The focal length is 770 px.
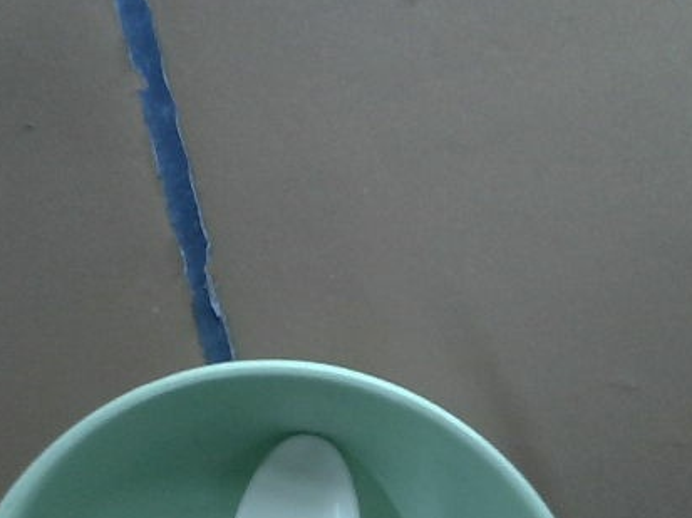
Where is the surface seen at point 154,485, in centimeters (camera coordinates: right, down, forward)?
(-4.8, 5.7, 19.2)

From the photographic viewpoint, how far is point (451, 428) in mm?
172

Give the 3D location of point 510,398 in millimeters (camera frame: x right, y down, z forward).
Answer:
(45, 39, 218)

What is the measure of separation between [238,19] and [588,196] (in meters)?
0.11

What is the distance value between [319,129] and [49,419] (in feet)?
0.37

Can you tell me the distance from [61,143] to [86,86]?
0.02 m

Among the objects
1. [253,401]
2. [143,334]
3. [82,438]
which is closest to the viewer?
[82,438]

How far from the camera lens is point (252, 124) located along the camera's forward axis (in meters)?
0.22

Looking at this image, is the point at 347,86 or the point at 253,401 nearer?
the point at 253,401

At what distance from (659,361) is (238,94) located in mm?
140

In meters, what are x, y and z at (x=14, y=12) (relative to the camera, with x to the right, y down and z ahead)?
(-0.098, -0.073, 0.224)

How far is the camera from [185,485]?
0.20 metres

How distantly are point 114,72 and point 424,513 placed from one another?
0.15 meters

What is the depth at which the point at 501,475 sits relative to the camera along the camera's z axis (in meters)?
0.17

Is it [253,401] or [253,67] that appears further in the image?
[253,67]

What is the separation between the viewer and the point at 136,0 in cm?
22.6

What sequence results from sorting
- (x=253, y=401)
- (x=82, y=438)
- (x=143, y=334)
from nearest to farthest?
(x=82, y=438) < (x=253, y=401) < (x=143, y=334)

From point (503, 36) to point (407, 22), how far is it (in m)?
0.03

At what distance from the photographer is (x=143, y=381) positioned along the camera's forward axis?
0.21 m

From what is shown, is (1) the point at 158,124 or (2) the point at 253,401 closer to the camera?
(2) the point at 253,401

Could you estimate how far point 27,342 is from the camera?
0.697ft

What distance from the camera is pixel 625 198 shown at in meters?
0.23

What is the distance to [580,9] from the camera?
232 mm
